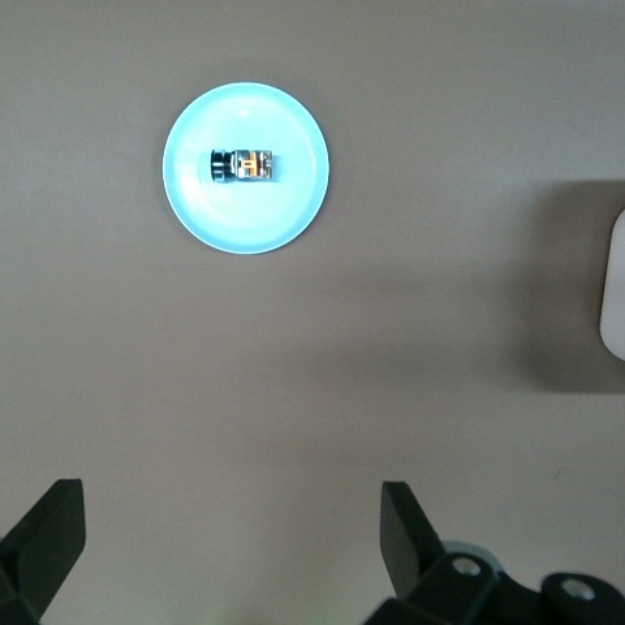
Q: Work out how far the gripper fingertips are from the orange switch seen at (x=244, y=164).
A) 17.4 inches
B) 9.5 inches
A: A
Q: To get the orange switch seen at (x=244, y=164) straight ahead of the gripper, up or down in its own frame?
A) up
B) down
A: A
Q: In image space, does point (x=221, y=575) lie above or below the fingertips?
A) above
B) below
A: B
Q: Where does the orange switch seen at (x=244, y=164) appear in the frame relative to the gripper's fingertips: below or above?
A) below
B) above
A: B
